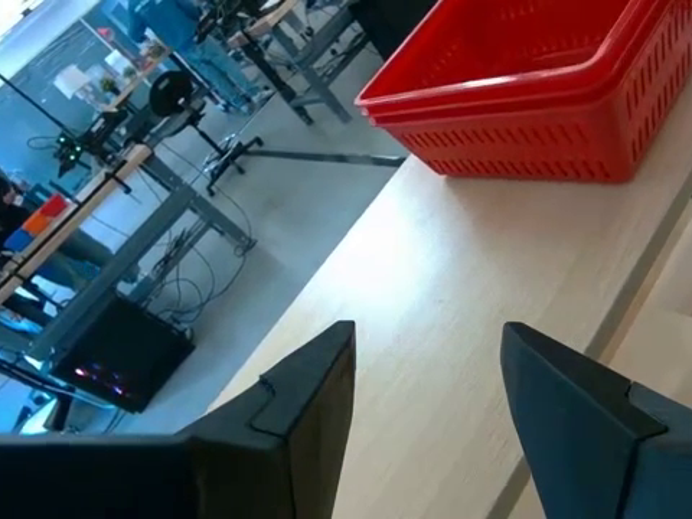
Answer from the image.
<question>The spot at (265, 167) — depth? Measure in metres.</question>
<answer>3.734 metres</answer>
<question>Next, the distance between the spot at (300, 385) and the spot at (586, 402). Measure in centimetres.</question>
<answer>4.3 centimetres</answer>
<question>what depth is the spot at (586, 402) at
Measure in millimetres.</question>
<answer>66 millimetres</answer>
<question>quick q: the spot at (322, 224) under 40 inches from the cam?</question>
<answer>No</answer>
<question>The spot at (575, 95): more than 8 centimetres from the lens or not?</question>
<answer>Yes</answer>
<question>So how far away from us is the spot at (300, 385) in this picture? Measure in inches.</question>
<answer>2.9 inches</answer>
